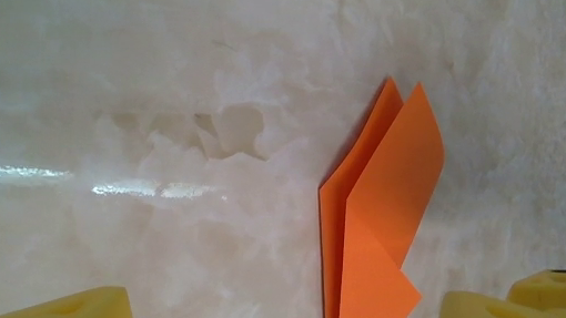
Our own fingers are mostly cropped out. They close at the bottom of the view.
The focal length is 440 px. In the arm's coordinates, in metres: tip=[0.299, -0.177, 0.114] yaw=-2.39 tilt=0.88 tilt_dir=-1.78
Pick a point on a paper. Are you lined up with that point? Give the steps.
Paper: pixel (378, 247)
Spot straight below the gripper: (96, 239)
Gap right in the picture ≈ 0.169 m
Gap up in the picture ≈ -0.025 m
Picture right, in the arm's axes = (cos(yaw), sin(yaw)) = (cos(-2.39), sin(-2.39)) = (-0.731, -0.683)
Picture up, in the arm's axes = (-sin(yaw), cos(yaw)) = (0.683, -0.731)
Move = gap right * picture right + gap up * picture up = 0.169 * (-0.731, -0.683) + (-0.025) * (0.683, -0.731) = (-0.141, -0.097) m
New position = tip + move = (0.299, -0.177) + (-0.141, -0.097) = (0.158, -0.274) m
Length of the move = sqrt((-0.141)^2 + (-0.097)^2) = 0.171 m
Lined up (within 0.02 m)? 0.171 >= 0.02, so no
